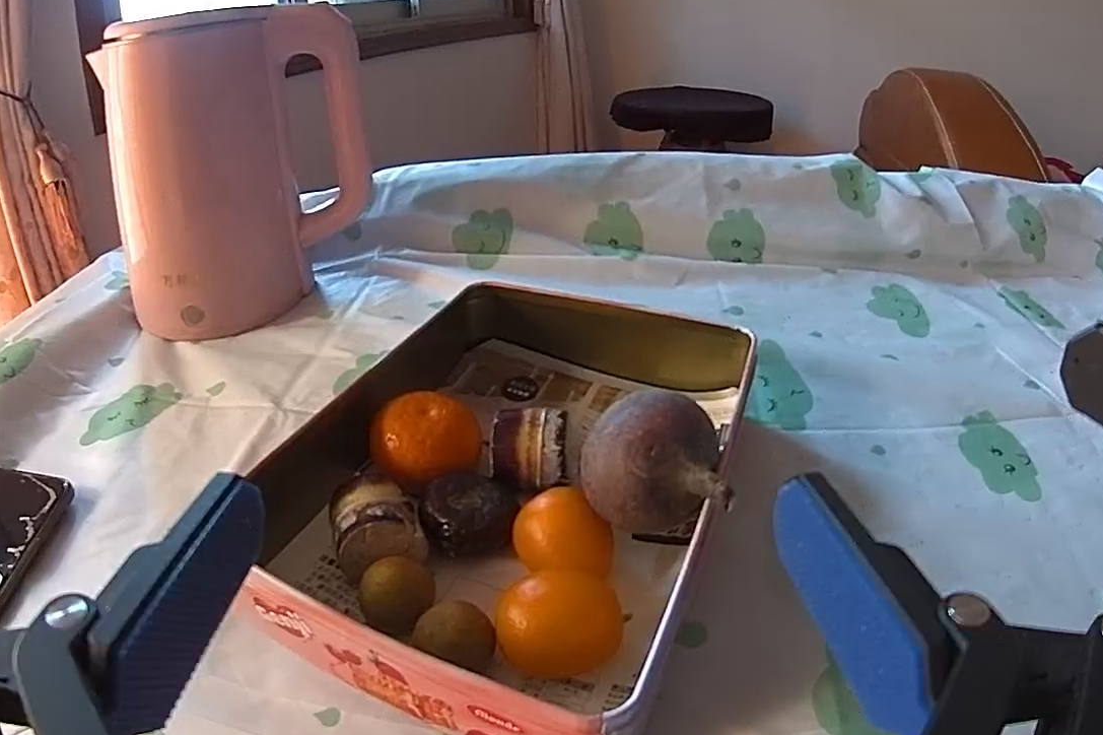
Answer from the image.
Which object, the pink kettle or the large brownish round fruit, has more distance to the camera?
the pink kettle
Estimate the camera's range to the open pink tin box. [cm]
12.4cm
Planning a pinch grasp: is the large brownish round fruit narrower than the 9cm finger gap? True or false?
true
